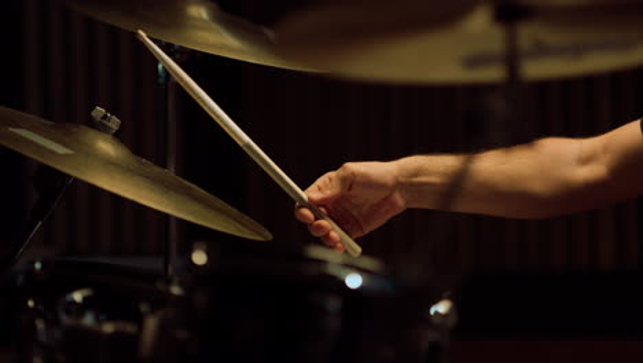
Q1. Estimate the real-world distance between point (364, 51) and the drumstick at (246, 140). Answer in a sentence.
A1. The direct distance between point (364, 51) and the drumstick at (246, 140) works out to 1.0 feet.

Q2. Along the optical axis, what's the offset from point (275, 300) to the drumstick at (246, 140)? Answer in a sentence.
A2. The additional distance from the camera to the drumstick at (246, 140), beyond point (275, 300), is 1.0 feet.

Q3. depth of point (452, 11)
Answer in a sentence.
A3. From the look of it, point (452, 11) is 4.2 feet from the camera.

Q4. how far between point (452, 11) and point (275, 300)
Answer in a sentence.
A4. The distance separating point (452, 11) and point (275, 300) is roughly 1.1 feet.

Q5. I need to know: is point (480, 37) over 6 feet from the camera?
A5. No

